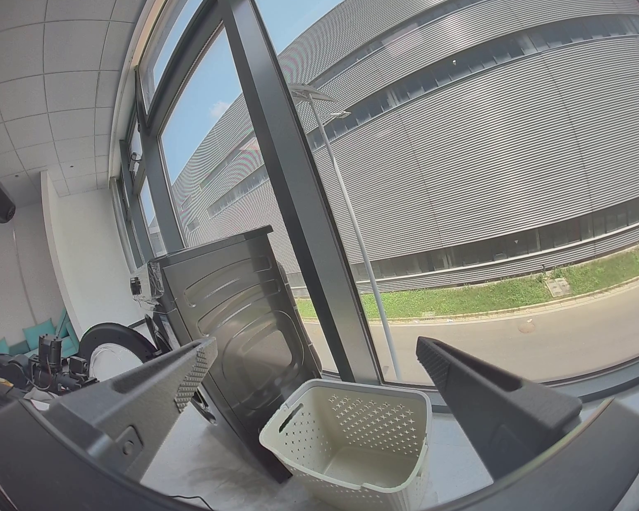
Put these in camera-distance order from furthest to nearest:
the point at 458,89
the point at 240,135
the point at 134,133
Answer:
the point at 134,133, the point at 240,135, the point at 458,89

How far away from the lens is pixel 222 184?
1059 mm

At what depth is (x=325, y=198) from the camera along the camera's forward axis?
73.1cm

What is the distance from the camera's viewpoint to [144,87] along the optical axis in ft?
4.296

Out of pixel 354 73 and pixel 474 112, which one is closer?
pixel 474 112

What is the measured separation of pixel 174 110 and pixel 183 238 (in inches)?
42.33

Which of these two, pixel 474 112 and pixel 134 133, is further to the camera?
pixel 134 133

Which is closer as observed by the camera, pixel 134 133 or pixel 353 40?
pixel 353 40

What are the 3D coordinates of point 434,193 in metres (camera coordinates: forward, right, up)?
(0.527, 0.312, 0.164)

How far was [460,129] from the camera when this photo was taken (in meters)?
0.431

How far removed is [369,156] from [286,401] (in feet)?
2.491

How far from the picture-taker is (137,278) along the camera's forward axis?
52.9 cm

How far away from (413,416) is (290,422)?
33.4 cm

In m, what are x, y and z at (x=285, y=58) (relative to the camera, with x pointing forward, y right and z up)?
(0.624, -0.133, 0.762)

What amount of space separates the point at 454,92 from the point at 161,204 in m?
2.057

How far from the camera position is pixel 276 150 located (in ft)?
1.963

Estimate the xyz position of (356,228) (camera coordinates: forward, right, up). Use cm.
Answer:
(70.0, 12.2, 8.8)

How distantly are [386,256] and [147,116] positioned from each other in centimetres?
224.1

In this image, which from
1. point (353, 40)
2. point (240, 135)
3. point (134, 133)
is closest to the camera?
point (353, 40)

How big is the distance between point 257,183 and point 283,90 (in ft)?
1.325

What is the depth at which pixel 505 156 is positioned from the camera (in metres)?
0.390

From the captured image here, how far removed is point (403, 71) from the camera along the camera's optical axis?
0.447 m

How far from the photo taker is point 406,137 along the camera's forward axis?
517mm
